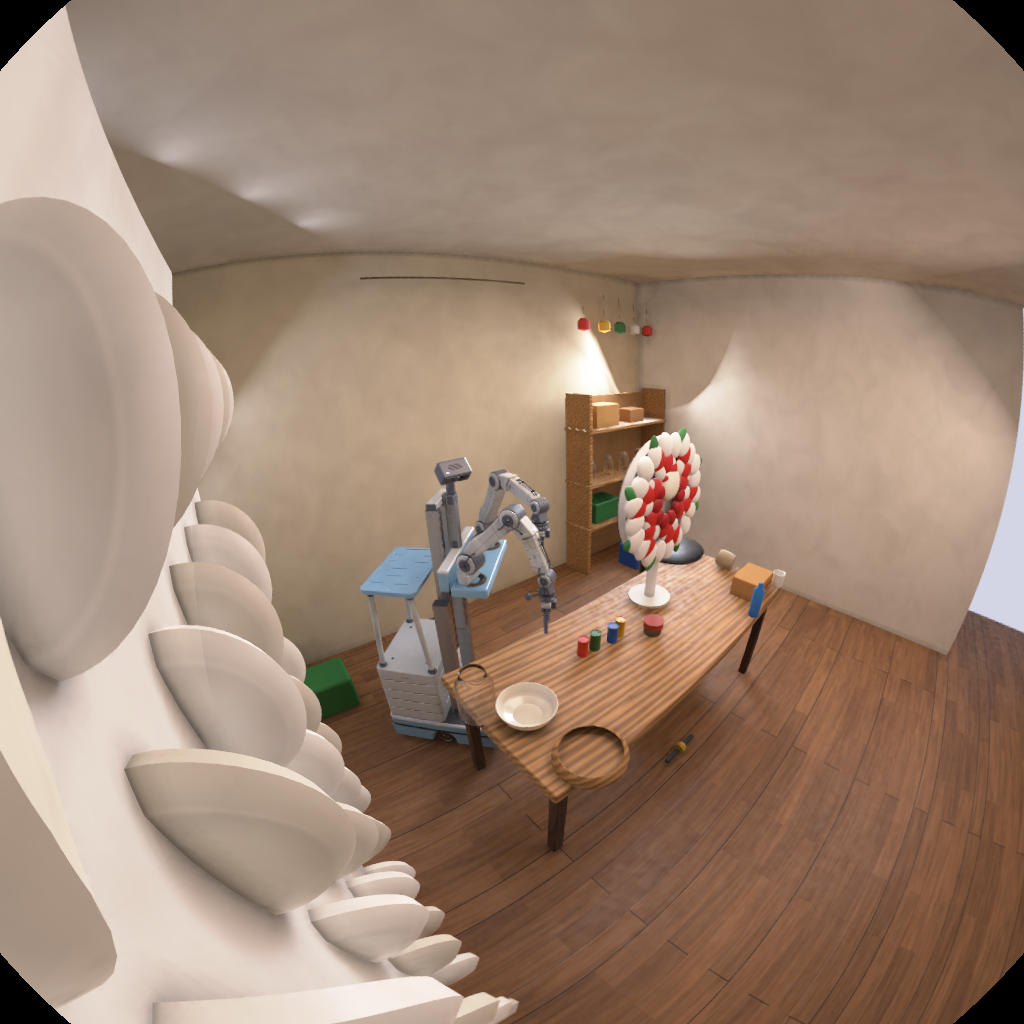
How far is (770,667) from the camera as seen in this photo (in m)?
2.58

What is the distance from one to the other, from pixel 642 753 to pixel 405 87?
10.699 ft

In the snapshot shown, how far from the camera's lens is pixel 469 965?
65.3 cm

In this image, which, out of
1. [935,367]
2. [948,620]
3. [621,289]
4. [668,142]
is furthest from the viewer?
[621,289]

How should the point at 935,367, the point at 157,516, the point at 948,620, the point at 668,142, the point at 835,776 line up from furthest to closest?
1. the point at 948,620
2. the point at 935,367
3. the point at 835,776
4. the point at 668,142
5. the point at 157,516

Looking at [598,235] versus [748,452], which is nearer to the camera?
[598,235]

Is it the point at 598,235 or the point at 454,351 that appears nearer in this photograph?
the point at 598,235

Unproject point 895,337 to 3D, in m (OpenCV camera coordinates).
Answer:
(3.144, -1.431, 2.056)

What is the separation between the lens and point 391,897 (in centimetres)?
39.8

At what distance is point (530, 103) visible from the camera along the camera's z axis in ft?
2.81

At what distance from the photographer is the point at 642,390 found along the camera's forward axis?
4.43m

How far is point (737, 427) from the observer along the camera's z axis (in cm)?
361.9

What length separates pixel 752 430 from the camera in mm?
3490

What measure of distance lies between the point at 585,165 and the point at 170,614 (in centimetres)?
207.6

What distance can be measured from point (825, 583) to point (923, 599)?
1.08m

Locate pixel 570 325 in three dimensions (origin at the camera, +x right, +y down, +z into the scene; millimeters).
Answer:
(569, -1815, 3658)

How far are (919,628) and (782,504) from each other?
193.6cm

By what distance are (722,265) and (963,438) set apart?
259.2cm

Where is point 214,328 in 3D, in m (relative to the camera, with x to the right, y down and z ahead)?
(-1.914, -1.181, 1.945)

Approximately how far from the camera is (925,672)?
6.498 feet

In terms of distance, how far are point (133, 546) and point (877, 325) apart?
13.523 ft

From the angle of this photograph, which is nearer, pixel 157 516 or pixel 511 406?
pixel 157 516

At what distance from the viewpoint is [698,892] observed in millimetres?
1184
